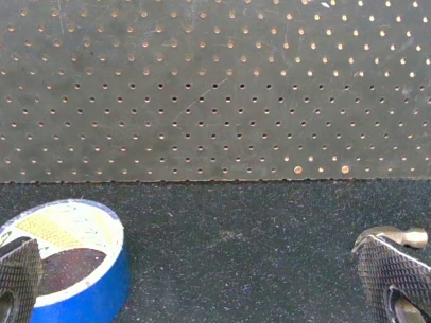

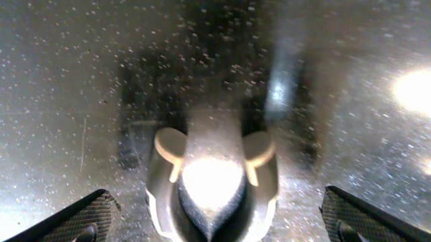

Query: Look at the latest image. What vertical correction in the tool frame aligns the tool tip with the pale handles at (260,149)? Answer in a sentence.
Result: To bring the jaws onto the pale handles at (260,149) vertically in the wrist view, the gripper should travel 2.8cm up.
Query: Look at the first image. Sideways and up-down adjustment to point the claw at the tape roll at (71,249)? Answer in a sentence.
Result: The sideways and vertical offset from the gripper's axis to the tape roll at (71,249) is 11.0cm to the left and 14.5cm down.
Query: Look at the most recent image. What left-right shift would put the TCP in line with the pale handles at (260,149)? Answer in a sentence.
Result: Taken left-right from the claw, the pale handles at (260,149) are located 1.9cm to the right.
